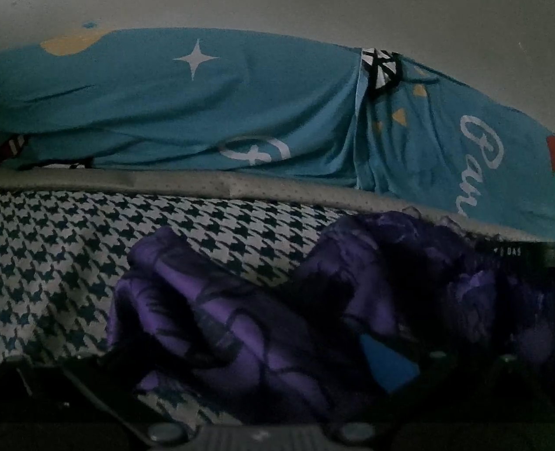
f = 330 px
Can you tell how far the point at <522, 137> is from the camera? About 13.7 inches.
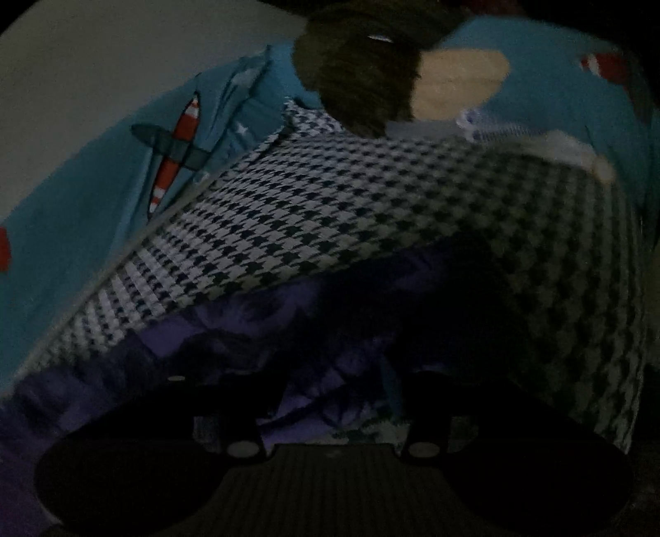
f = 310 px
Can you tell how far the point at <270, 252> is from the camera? About 10.1 inches.
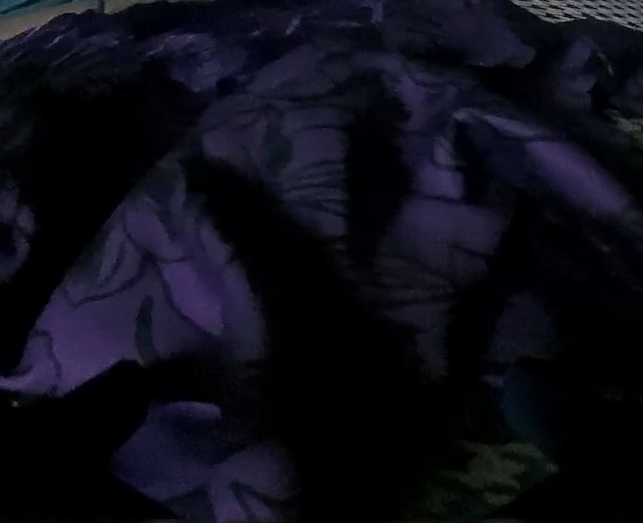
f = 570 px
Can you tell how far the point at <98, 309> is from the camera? About 6.3 inches.
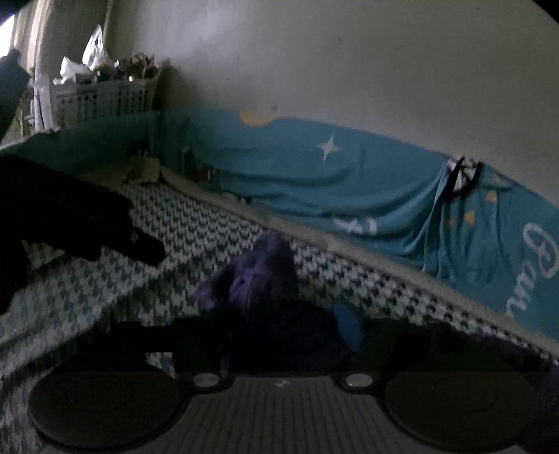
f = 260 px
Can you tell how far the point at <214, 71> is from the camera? About 21.6 inches.
